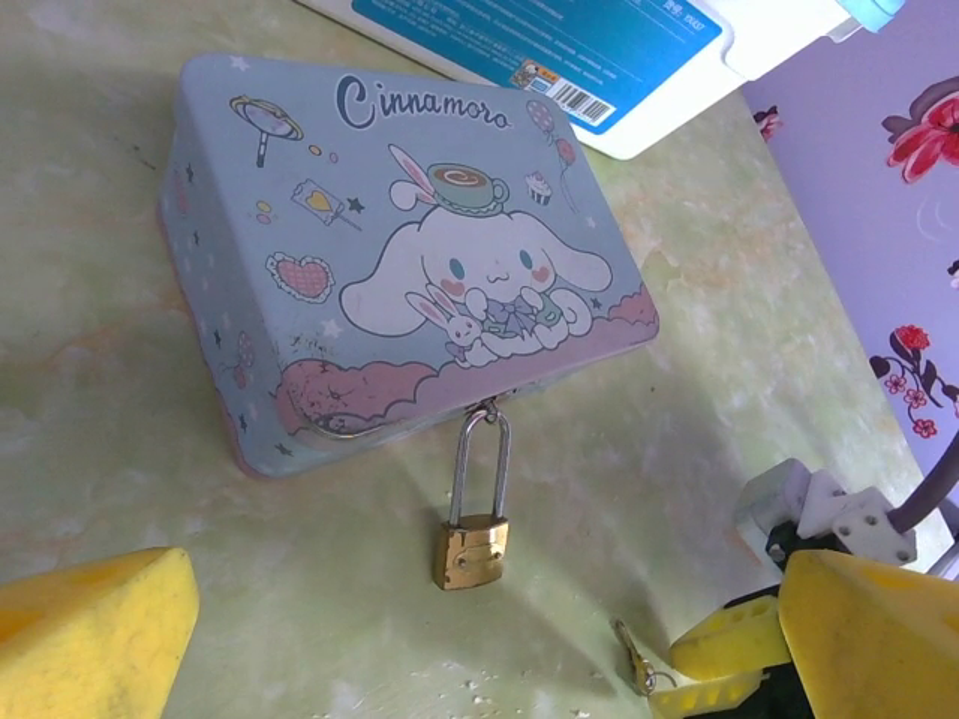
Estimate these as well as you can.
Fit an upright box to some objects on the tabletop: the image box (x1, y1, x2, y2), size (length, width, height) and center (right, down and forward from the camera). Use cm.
1. blue Cinnamoroll tin box: [159, 54, 658, 476]; [16.8, 12.8, 7.6]; [-2.6, -3.7, 24.4] cm

